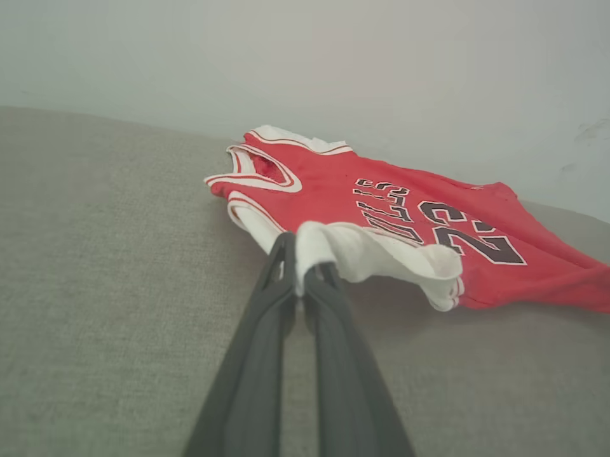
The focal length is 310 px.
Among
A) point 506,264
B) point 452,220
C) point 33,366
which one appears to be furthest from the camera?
point 452,220

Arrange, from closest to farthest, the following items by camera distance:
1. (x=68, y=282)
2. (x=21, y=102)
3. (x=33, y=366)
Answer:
(x=33, y=366)
(x=68, y=282)
(x=21, y=102)

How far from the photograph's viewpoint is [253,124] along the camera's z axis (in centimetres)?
58.0

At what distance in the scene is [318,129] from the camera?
59.8 cm

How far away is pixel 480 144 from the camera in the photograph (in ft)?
2.134

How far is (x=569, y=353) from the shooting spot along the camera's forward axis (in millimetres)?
249

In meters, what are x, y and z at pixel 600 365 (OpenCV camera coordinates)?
(0.250, 0.117, 0.248)

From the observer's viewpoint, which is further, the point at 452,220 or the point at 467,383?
the point at 452,220

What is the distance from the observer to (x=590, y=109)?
2.011 feet

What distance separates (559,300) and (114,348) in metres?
0.358

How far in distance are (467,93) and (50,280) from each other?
0.676m

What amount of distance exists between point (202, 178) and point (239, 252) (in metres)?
0.110

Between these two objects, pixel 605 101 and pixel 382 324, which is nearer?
pixel 382 324

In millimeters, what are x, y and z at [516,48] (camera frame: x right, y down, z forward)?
(382, -326, 526)

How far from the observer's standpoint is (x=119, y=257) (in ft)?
0.704

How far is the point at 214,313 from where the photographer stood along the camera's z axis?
20.1cm

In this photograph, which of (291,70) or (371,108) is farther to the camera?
(371,108)

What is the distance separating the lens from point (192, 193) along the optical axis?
0.286 m

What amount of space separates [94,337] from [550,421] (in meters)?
0.295

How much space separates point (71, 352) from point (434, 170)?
694 mm

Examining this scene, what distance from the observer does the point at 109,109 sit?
0.540 m

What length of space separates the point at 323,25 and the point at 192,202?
389 mm

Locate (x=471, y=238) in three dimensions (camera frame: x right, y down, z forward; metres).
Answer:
(0.176, 0.010, 0.323)
